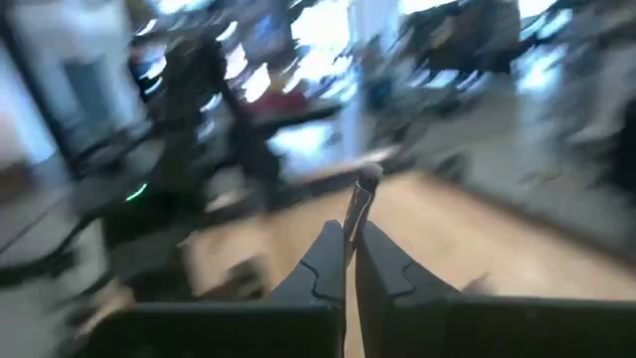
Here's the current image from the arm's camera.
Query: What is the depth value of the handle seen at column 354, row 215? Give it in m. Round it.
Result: 0.11 meters
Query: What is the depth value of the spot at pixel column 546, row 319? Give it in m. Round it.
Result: 0.04 meters
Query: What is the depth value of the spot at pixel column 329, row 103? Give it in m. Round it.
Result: 1.12 meters
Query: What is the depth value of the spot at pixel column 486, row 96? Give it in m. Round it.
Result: 4.02 meters
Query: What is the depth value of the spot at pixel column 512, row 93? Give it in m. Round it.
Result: 3.88 meters
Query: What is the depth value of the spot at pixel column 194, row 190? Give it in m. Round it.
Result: 0.40 meters
